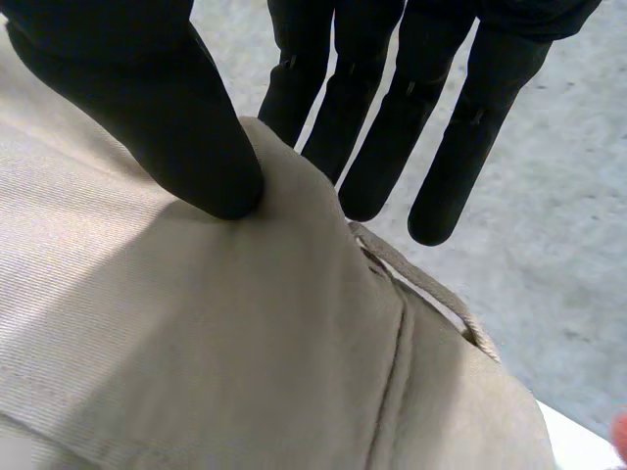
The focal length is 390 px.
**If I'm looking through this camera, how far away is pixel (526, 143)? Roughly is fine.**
52 centimetres from the camera.

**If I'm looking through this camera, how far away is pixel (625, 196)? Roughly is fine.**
48 centimetres from the camera.

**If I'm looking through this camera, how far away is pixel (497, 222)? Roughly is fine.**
55 centimetres from the camera.

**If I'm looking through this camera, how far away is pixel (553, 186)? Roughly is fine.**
51 centimetres from the camera.

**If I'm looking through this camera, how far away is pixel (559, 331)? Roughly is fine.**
53 centimetres from the camera.

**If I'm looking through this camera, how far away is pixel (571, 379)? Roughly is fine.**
53 centimetres from the camera.

